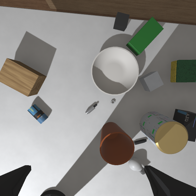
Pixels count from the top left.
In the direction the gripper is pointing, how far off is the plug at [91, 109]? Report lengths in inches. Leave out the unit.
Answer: 10.6
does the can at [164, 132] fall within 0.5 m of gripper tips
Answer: Yes.
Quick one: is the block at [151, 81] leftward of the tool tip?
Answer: No.
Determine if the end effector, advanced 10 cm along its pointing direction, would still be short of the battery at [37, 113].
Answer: Yes.
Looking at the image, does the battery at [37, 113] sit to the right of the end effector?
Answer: No.
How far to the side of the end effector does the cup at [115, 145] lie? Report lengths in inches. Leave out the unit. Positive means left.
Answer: -2.1
